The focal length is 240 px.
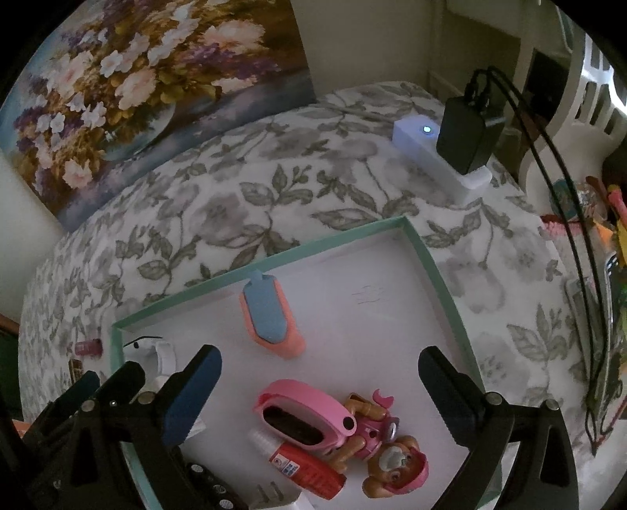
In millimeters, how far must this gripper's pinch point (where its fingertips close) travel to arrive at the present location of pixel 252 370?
74

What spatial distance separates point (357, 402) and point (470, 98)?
23.5 cm

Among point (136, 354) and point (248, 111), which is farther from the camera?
point (248, 111)

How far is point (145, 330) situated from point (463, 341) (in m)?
0.275

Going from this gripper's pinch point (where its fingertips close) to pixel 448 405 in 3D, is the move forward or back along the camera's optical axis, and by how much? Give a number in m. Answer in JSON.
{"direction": "back", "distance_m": 0.057}

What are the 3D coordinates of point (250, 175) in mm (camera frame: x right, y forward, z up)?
(-77, 250, 114)

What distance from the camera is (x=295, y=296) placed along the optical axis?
18.5 centimetres

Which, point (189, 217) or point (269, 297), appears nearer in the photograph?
point (269, 297)

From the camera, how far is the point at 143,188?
0.293 metres

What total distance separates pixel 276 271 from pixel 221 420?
13.0 cm

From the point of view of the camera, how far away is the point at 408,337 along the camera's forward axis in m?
0.162

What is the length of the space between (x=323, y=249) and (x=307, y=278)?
0.086 ft

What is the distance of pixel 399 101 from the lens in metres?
0.278

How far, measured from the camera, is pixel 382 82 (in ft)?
1.017

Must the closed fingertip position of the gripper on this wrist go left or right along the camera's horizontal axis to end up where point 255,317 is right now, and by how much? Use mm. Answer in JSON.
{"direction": "left", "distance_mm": 31}

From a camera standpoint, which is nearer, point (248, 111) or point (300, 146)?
point (300, 146)

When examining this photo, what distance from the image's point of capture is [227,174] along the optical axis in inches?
10.20

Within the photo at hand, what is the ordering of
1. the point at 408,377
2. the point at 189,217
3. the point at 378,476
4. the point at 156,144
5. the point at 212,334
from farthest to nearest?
1. the point at 156,144
2. the point at 189,217
3. the point at 212,334
4. the point at 408,377
5. the point at 378,476

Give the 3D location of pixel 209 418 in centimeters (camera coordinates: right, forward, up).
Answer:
(-8.9, 15.9, -11.6)

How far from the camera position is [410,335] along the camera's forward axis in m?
0.162

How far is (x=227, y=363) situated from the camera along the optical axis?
0.174 m

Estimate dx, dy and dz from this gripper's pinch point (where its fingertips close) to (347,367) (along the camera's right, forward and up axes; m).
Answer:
(0.020, 0.032, -0.027)

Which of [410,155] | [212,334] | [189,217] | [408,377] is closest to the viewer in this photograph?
[408,377]

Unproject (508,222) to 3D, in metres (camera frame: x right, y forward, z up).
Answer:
(0.193, 0.185, 0.055)

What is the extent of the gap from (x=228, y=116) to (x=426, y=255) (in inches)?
12.95

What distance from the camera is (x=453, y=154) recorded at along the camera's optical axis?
6.77 inches

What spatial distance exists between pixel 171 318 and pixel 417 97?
1.458ft
